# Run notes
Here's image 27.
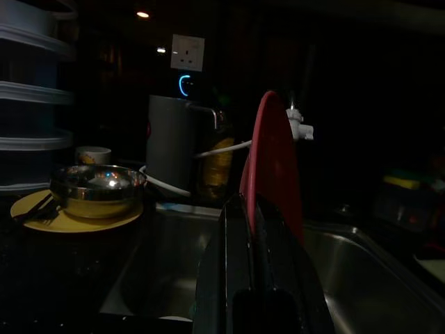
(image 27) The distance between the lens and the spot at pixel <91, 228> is 458 mm.
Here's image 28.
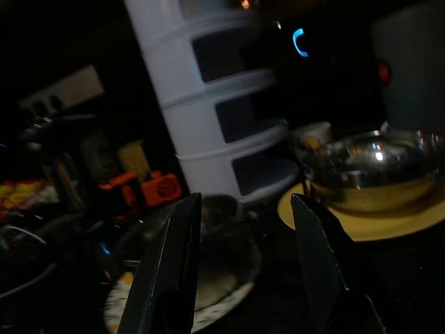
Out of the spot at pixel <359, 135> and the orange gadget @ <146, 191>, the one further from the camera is the orange gadget @ <146, 191>.
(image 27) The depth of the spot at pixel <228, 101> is 687 mm.
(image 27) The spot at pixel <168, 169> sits 658 mm from the camera.
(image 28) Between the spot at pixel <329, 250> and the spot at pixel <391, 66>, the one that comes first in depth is the spot at pixel <329, 250>.
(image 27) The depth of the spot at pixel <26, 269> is 346 mm.
